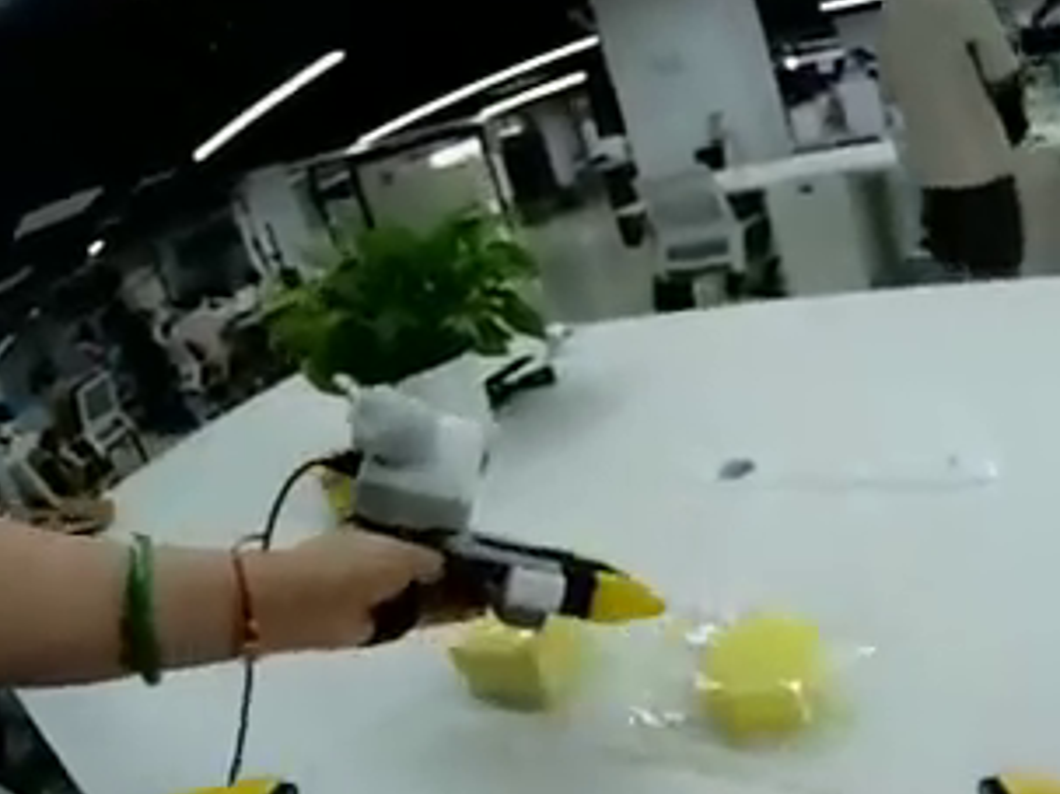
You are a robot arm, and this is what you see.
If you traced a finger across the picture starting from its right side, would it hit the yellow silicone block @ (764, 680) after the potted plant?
no

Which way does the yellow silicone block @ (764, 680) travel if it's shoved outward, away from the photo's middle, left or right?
right

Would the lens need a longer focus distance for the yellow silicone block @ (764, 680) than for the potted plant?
no

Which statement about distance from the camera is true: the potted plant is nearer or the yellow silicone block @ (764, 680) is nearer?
the yellow silicone block is nearer

